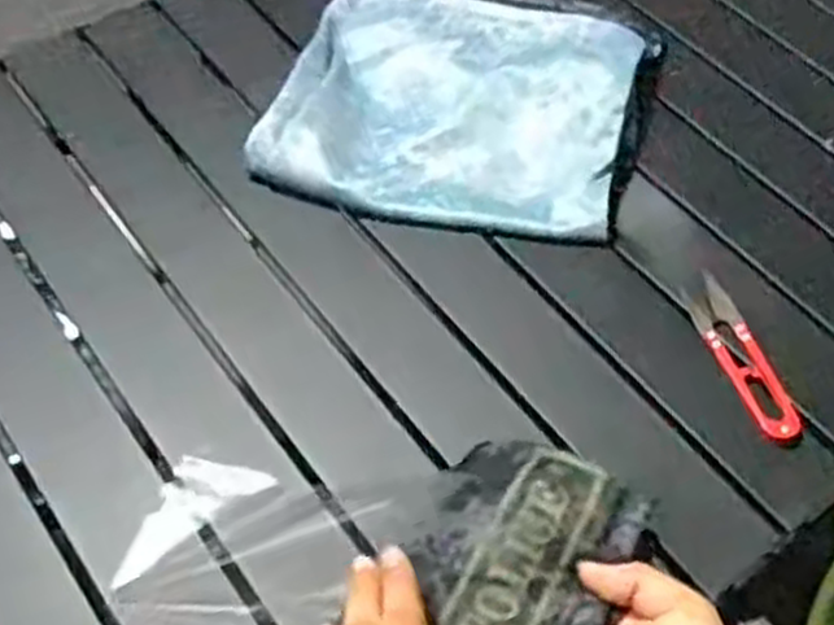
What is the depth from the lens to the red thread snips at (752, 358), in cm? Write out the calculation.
Opposite edges: (700, 275), (799, 440)
True size across the view ~ 11.1 cm
Size in the image = sqrt((799 - 700)**2 + (440 - 275)**2) = 192 px
Focal length ~ 990 px
Distance from the camera = focal length * true size / size in the image = 990 * 11.1 / 192 = 57.2 cm
